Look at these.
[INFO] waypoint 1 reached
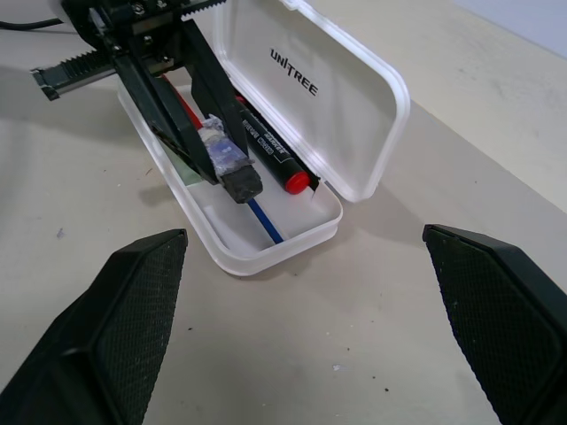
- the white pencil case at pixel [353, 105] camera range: 190 mm
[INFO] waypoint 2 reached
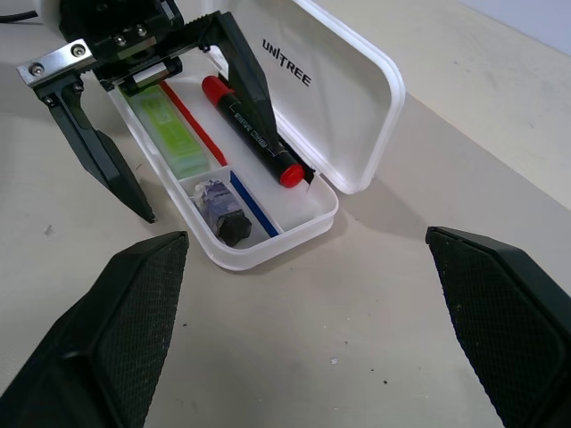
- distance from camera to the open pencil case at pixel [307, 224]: 204 mm
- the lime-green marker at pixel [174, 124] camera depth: 245 mm
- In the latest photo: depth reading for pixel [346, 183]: 221 mm
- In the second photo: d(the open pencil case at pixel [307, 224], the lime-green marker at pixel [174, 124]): 120 mm
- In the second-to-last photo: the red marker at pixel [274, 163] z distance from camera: 234 mm
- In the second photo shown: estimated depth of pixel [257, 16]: 232 mm
